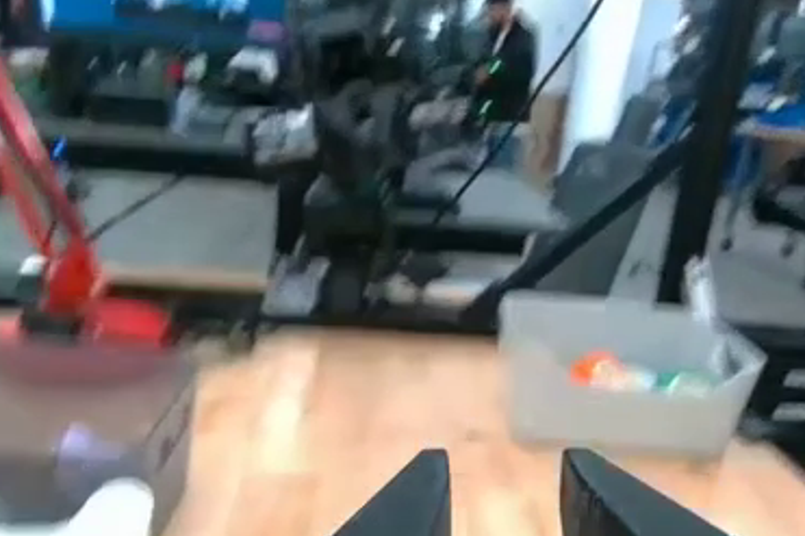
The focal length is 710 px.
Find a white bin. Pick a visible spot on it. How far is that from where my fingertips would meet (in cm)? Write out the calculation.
Where the fingertips would meet: at (502, 472), depth ≈ 11.0 cm
White bin: at (558, 328), depth ≈ 65.6 cm
Ahead = object depth - fingertip depth = 65.6 - 11.0 = 54.6 cm
Right of the fingertips ≈ 10.3 cm
Down from the fingertips ≈ -3.9 cm
Total distance = √(ahead² + right² + down²) = √(54.6² + 10.3² + (-3.9)²) = 55.7 cm
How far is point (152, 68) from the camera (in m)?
1.08
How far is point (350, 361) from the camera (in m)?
0.66
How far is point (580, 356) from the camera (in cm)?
66.2
